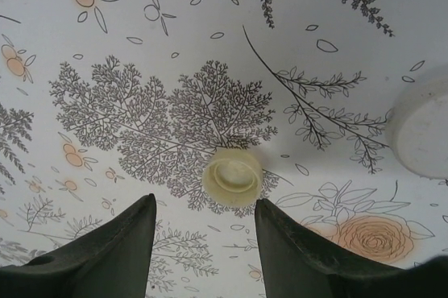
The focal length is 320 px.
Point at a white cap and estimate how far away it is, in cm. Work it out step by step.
Position in the image: (433, 128)
Opposite edges: (425, 84), (425, 176)
Size in the image = 176 - 84 = 92 px
Real size ~ 3.7 cm
Depth = focal length * real size / size in the image = 320 * 3.7 / 92 = 12.9 cm
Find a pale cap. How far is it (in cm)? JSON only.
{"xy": [233, 177], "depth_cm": 17.0}
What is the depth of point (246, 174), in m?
0.166
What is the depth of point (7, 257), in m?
0.294
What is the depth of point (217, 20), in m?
0.128
